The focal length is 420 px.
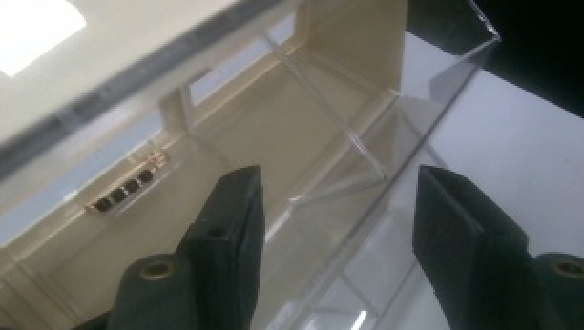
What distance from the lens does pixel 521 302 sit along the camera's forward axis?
0.07 m

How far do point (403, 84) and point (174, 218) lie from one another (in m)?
0.18

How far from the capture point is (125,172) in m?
0.23

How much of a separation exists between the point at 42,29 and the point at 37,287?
0.13 meters

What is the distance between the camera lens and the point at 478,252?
74 mm

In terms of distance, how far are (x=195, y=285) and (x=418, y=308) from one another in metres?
0.32

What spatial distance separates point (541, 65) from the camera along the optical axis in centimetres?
61.7

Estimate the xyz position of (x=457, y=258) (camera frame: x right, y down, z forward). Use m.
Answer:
(0.033, 0.019, 0.081)

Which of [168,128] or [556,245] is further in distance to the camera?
[556,245]

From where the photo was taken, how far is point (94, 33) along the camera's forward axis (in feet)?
0.43

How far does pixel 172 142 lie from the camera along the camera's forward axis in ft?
0.83

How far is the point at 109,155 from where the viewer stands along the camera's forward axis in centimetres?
23.5

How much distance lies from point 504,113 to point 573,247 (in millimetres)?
173

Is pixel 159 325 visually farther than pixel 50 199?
No

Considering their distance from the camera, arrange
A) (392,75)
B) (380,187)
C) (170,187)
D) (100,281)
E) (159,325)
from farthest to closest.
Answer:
(392,75)
(170,187)
(100,281)
(380,187)
(159,325)

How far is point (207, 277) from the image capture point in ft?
0.23

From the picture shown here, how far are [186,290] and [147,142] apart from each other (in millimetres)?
199

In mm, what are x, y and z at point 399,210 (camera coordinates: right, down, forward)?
(104, 44, 398)

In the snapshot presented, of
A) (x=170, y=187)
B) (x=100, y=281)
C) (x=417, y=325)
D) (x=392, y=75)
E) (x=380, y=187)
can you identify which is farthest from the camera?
(x=417, y=325)

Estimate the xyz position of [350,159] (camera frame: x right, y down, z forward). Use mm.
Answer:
(38, -4, 268)

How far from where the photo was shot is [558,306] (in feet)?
0.19

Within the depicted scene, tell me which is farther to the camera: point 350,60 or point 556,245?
point 556,245

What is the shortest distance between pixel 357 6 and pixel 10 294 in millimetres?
261
